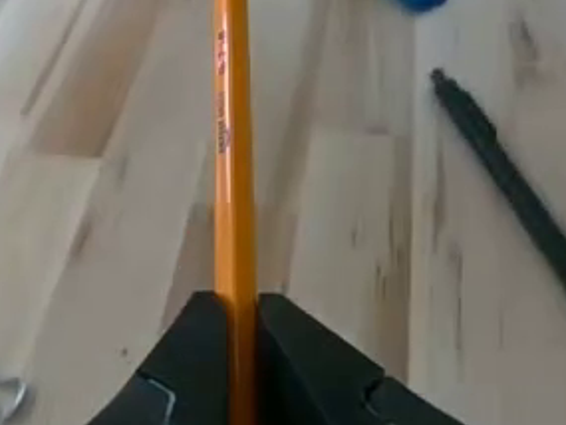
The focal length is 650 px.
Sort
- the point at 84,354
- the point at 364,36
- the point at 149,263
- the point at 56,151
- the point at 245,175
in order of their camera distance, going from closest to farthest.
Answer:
the point at 245,175 → the point at 84,354 → the point at 149,263 → the point at 56,151 → the point at 364,36

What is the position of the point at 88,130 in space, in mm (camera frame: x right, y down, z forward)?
(-91, -39, 292)

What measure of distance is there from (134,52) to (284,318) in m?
0.263

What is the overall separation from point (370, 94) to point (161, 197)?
0.363 ft

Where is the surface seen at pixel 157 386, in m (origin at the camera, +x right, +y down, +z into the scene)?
(-0.014, 0.019, 0.070)

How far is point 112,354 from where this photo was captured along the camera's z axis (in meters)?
0.227

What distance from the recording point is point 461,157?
287mm

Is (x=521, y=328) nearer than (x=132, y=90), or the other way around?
(x=521, y=328)

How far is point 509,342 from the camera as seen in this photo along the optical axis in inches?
9.33

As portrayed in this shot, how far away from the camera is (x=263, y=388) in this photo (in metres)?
0.091

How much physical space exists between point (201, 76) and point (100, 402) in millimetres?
167

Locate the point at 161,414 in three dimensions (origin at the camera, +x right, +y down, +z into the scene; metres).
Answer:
(-0.012, 0.021, 0.064)

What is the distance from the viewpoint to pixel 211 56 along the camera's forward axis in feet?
1.063

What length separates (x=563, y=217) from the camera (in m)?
0.269

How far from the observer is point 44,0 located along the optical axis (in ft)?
1.151

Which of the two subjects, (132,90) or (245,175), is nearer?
(245,175)

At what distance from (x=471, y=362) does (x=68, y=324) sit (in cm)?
14.5

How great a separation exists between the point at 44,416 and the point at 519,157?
0.217 meters

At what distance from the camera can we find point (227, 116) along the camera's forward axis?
0.116 metres

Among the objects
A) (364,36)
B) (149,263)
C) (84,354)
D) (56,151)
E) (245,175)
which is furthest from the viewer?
(364,36)

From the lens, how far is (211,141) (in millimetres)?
290

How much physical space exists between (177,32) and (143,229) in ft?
0.412

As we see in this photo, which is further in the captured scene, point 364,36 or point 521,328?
point 364,36
